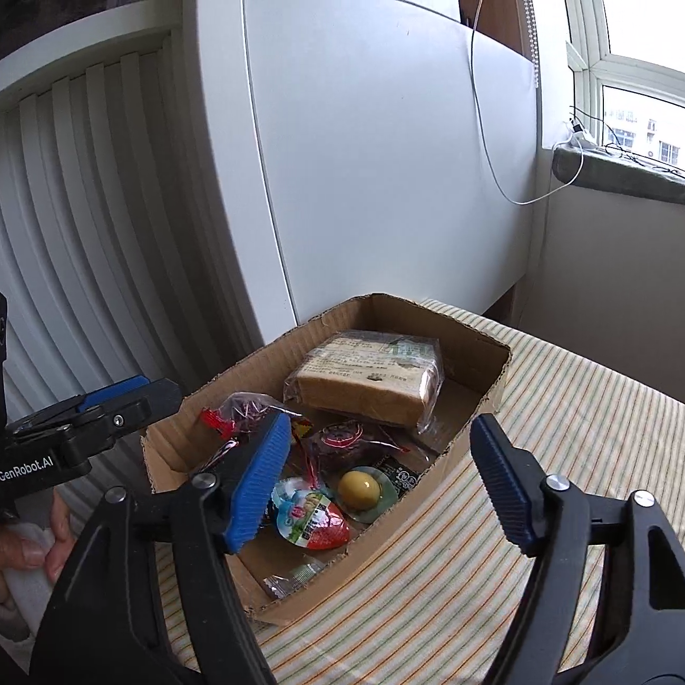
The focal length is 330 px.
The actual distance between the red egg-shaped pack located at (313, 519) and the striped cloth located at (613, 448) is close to 23.9 centimetres.
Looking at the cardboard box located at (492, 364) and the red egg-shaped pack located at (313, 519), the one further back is the cardboard box.
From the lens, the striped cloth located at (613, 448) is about 20.5 centimetres away.
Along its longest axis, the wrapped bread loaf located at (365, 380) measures 10.9 centimetres.
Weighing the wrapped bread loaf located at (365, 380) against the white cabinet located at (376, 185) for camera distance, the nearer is the wrapped bread loaf.
